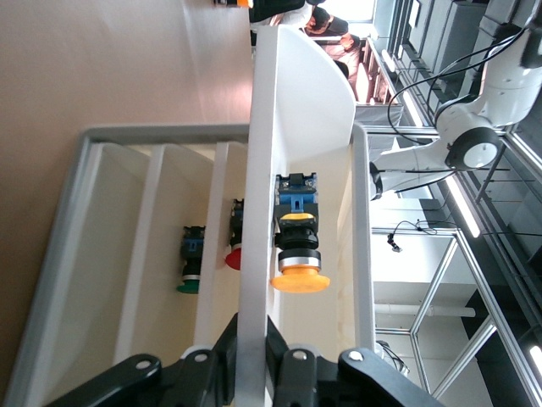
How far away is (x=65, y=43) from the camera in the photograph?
0.319 m

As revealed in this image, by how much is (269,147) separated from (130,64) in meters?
0.366

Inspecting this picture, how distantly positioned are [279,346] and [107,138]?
29.1 centimetres

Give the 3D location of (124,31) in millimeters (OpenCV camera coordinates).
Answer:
(-194, -229, 424)

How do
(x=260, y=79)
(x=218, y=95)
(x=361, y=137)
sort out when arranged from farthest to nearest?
(x=218, y=95) > (x=361, y=137) > (x=260, y=79)

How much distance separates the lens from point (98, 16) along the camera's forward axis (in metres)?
0.369

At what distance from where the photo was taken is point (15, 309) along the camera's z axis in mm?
269

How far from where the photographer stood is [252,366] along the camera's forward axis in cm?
13.4

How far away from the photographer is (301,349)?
0.121m

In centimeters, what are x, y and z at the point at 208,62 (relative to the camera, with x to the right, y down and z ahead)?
(-16.0, -35.8, 80.8)

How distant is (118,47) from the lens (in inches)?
16.12

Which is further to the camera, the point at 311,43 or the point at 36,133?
the point at 36,133

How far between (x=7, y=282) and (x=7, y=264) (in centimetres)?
1.5

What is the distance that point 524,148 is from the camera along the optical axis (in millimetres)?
1305

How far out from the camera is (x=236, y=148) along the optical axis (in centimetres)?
32.8

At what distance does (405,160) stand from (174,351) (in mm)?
727

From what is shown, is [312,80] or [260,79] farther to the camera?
[312,80]

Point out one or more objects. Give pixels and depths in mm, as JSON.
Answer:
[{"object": "red-capped button", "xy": [235, 246], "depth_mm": 347}, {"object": "green-capped", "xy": [188, 263], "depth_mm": 382}, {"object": "wall", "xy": [254, 169], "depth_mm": 171}]
